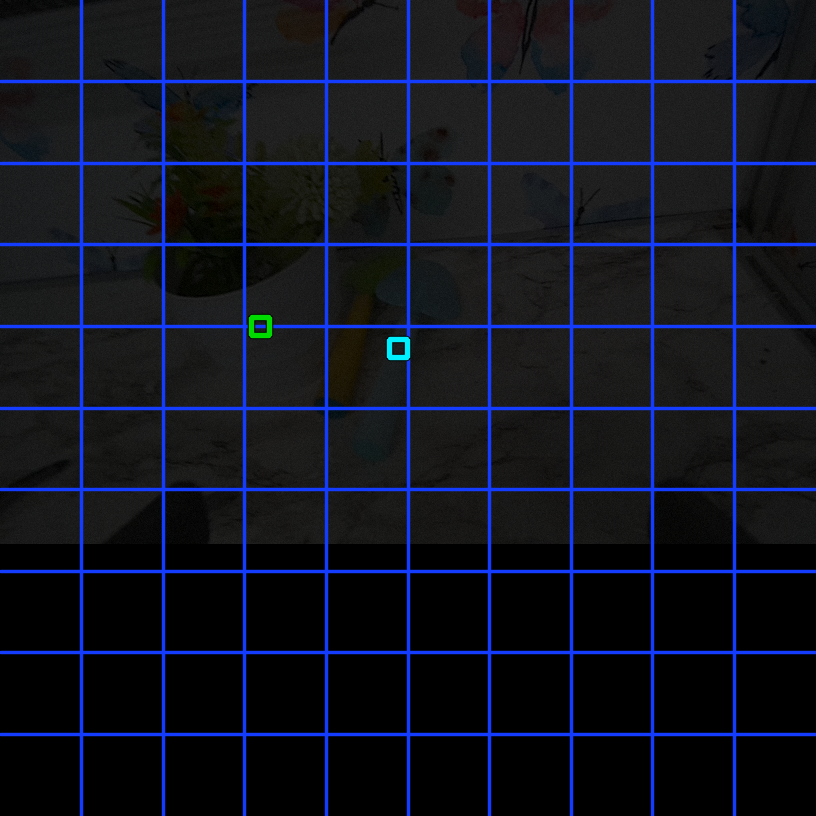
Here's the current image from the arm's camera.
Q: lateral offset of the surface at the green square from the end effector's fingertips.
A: Around 107 mm left.
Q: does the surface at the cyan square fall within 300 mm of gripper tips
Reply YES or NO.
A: YES
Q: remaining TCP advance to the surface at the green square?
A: About 186 mm along the axis.
